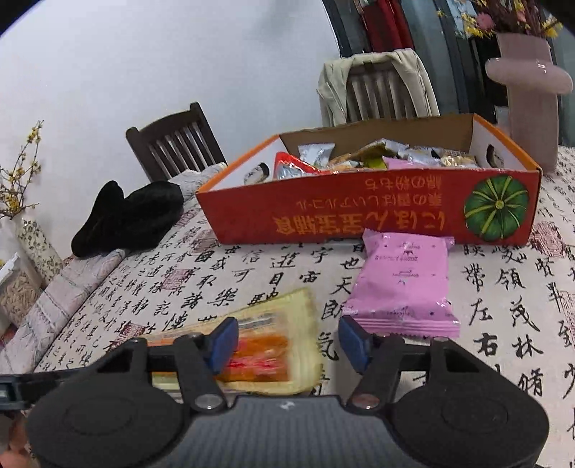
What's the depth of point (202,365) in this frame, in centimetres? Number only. 7.1
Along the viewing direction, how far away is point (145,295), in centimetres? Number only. 27.2
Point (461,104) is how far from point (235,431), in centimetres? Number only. 194.9
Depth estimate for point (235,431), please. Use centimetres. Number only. 4.6
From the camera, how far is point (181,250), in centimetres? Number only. 33.3
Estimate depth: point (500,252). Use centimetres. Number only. 16.6
